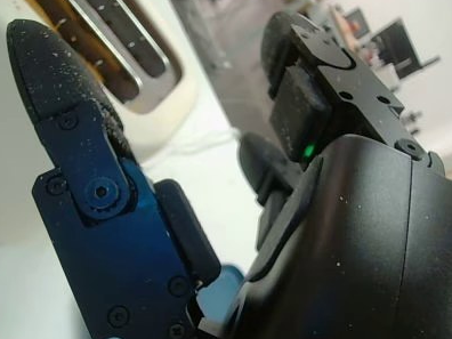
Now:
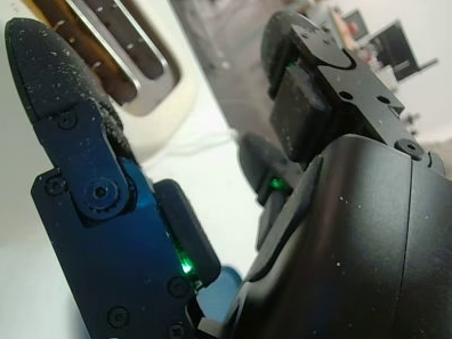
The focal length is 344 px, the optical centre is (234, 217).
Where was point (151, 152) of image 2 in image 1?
[152, 151]
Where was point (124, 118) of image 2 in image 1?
[126, 117]
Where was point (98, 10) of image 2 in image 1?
[100, 9]
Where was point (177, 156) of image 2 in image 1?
[178, 156]
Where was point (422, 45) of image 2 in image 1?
[424, 43]
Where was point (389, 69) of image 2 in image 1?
[391, 67]
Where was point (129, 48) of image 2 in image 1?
[131, 46]
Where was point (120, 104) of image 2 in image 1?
[122, 102]
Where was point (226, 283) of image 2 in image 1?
[228, 282]
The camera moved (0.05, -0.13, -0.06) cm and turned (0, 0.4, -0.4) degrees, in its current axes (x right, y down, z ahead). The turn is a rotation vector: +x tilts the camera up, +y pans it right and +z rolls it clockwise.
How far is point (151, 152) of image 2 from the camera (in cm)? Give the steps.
Same point in image 1: (152, 151)
Lens distortion: small
Corrected for the turn = (152, 151) rotated by (0, -0.4, 0.4) degrees = (150, 150)
Shift in y = 150 − 152 = -2 px, too small to triangulate
Depth by eye ≈ 18.7 cm
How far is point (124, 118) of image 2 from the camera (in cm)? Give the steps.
Same point in image 1: (126, 117)
Lens distortion: small
Corrected for the turn = (126, 117) rotated by (0, -0.4, 0.4) degrees = (124, 116)
Shift in y = 116 − 118 = -2 px, too small to triangulate
Depth by eye ≈ 16.9 cm
